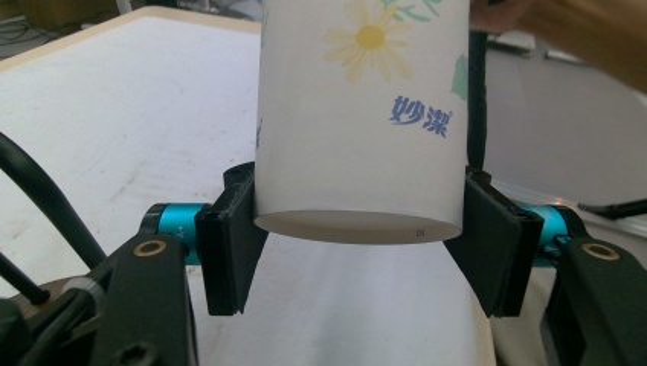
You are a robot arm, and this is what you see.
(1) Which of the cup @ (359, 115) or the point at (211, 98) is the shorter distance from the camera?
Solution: the cup @ (359, 115)
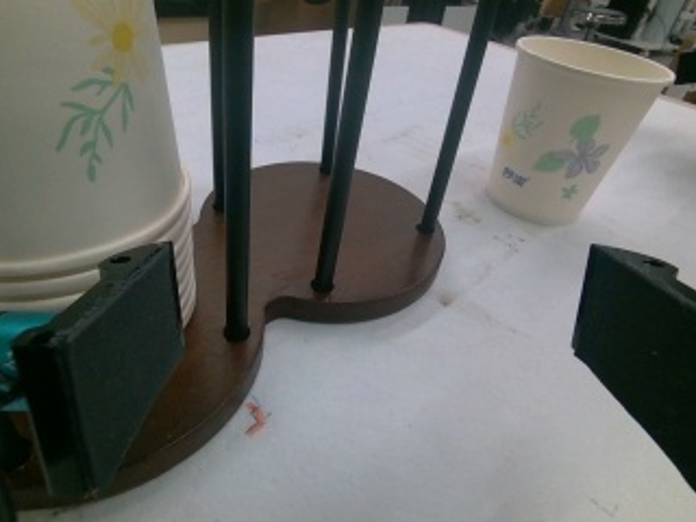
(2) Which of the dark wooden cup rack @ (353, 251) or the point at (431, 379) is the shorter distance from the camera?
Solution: the point at (431, 379)
